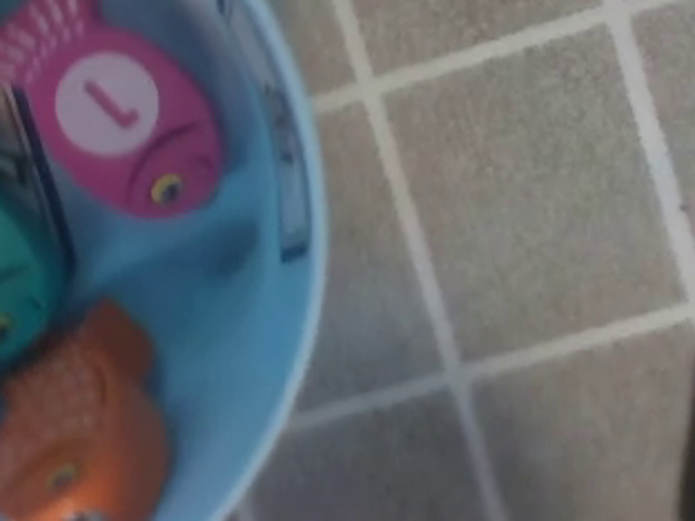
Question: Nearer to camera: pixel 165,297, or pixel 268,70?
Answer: Pixel 268,70

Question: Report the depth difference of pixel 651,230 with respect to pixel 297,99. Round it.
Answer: 2 in

